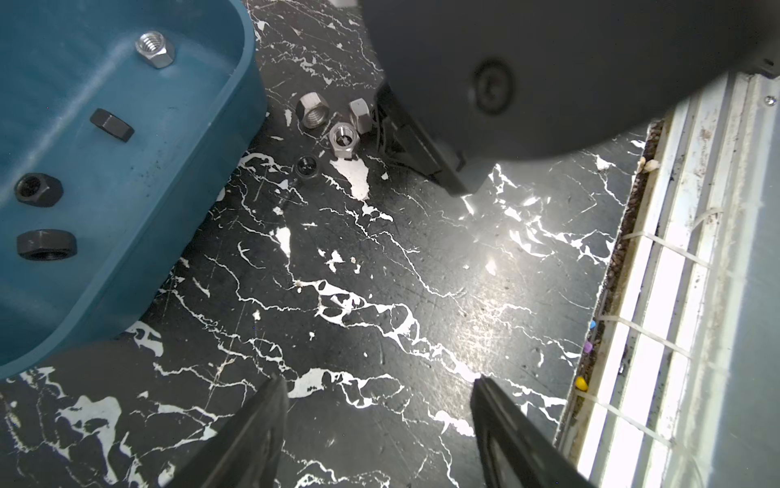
Prompt: In image terms, is the silver nut at (152, 46) left of the end effector?
Response: yes

Prompt: Along the hand's up/down axis, how far is the silver nut at (152, 46) from the gripper's pointing line in centimetres? Count up as positive.
Response: 11.7

Prompt: Please report the left/right offset of the black nut at (58, 241) from the gripper. Give it in centimetres. Count right as positive.
Response: -22.1

